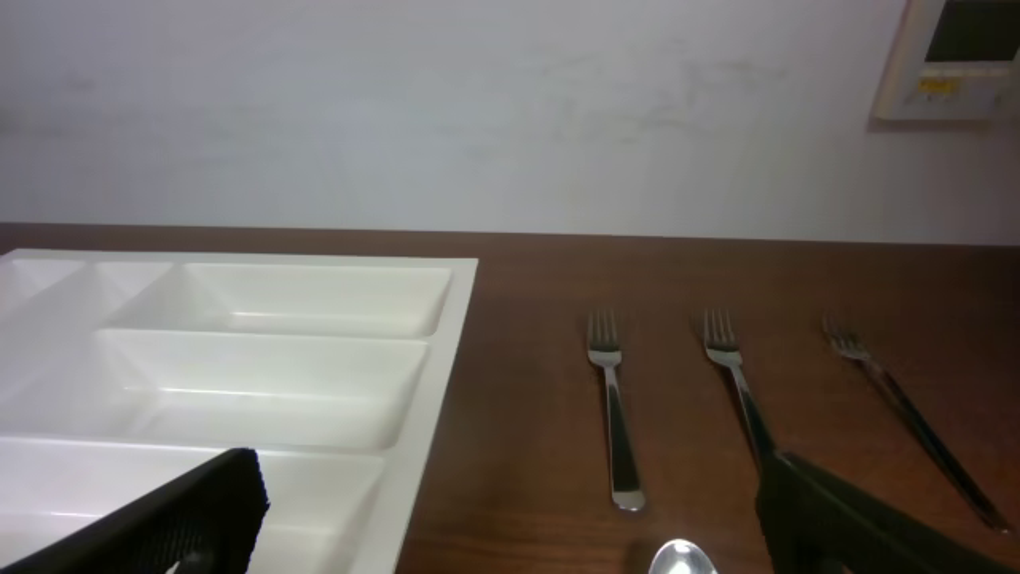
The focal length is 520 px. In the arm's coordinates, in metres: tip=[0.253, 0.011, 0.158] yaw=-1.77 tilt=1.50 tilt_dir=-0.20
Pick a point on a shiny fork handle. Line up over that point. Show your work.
Shiny fork handle: pixel (628, 496)
Going straight down, the gripper lands: below the image
Error right in the image ≈ 0.068 m
Error up in the image ≈ 0.132 m
Image right, in the arm's axes = (cos(yaw), sin(yaw)) = (cos(-1.77), sin(-1.77)) = (-0.198, -0.980)
Image up, in the arm's axes = (-sin(yaw), cos(yaw)) = (0.980, -0.198)
Move = error right × image right + error up × image up = 0.068 × (-0.198, -0.980) + 0.132 × (0.980, -0.198) = (0.116, -0.093) m
Target = tip + move = (0.253, 0.011) + (0.116, -0.093) = (0.369, -0.082) m
Length of the move = √(0.116² + (-0.093)²) = 0.149 m
Lined up already (within 0.02 m)? 0.149 ≥ 0.02, so no
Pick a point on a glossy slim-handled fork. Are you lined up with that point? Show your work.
Glossy slim-handled fork: pixel (717, 332)
Going straight down, the gripper lands: below the image
Error right in the image ≈ 0.177 m
Error up in the image ≈ 0.299 m
Image right, in the arm's axes = (cos(yaw), sin(yaw)) = (cos(-1.77), sin(-1.77)) = (-0.198, -0.980)
Image up, in the arm's axes = (-sin(yaw), cos(yaw)) = (0.980, -0.198)
Move = error right × image right + error up × image up = 0.177 × (-0.198, -0.980) + 0.299 × (0.980, -0.198) = (0.258, -0.233) m
Target = tip + move = (0.253, 0.011) + (0.258, -0.233) = (0.511, -0.222) m
Length of the move = √(0.258² + (-0.233)²) = 0.348 m
Lined up (within 0.02 m)? 0.348 ≥ 0.02, so no
